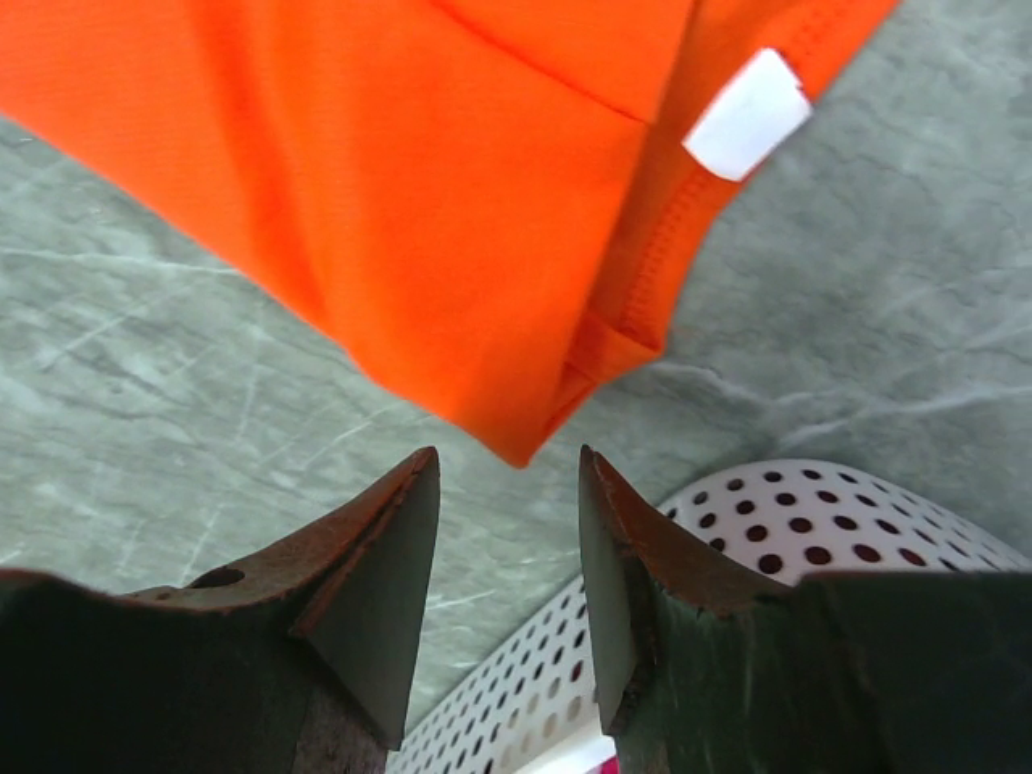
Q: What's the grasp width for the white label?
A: 18 mm.
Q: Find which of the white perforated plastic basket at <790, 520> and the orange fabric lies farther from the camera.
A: The white perforated plastic basket.
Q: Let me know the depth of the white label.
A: 141 mm.
